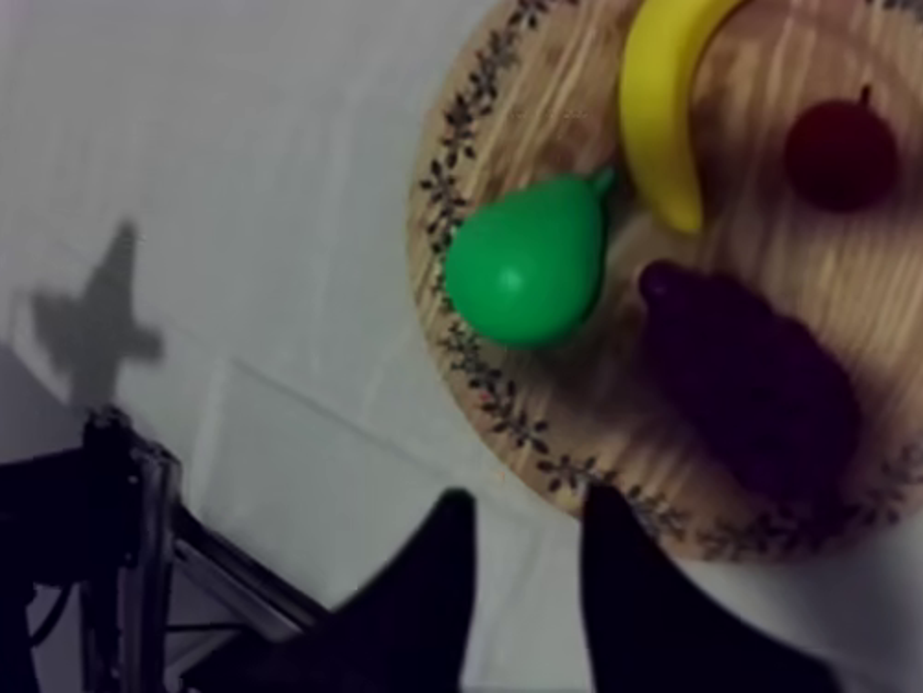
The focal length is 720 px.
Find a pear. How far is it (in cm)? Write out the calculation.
Pixel: (529, 258)
Opposite edges: (515, 348), (531, 184)
Span in pixels = √((531 − 515)² + (348 − 184)²) = 165 px
Physical span ≈ 7.2 cm
Depth = focal length × physical span ÷ span in pixels = 720 × 7.2 ÷ 165 = 31.4 cm
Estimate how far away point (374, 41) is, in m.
0.380
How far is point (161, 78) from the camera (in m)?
0.451
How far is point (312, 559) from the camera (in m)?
0.416
